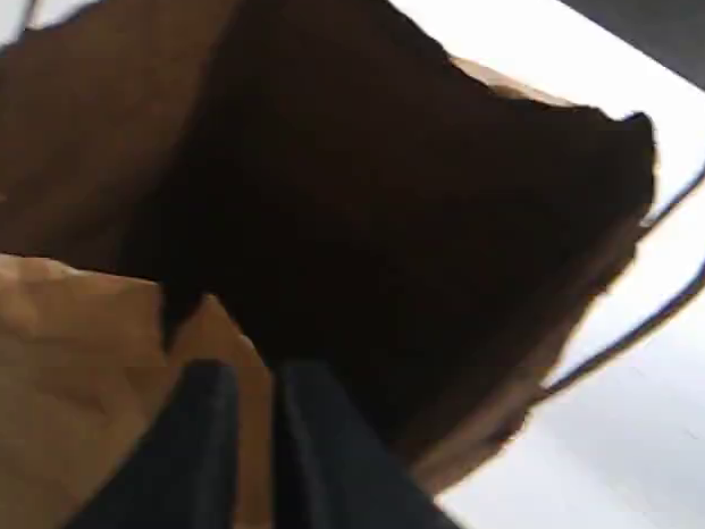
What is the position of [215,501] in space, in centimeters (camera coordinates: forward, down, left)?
(8.8, 2.0, 1.2)

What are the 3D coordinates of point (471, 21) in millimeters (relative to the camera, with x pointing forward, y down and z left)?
(807, -192, -94)

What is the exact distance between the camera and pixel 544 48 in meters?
0.807

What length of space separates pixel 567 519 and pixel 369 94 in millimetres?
284

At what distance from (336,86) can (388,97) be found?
23mm

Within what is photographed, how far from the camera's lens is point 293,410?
0.338 ft

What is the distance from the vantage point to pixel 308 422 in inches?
3.94

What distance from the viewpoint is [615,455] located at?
59.1 centimetres

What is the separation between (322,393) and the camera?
10.8cm

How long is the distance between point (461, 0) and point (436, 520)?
77.4cm

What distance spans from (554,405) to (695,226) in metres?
0.199

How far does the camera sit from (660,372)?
0.636m

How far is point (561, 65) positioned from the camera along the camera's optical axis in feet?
2.624

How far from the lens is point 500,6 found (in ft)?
2.716

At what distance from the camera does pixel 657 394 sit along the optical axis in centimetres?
62.6

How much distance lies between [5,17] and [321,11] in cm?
38.9

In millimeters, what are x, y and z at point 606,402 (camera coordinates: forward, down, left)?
(613, 78, -144)

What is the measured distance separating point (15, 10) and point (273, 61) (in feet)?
1.202
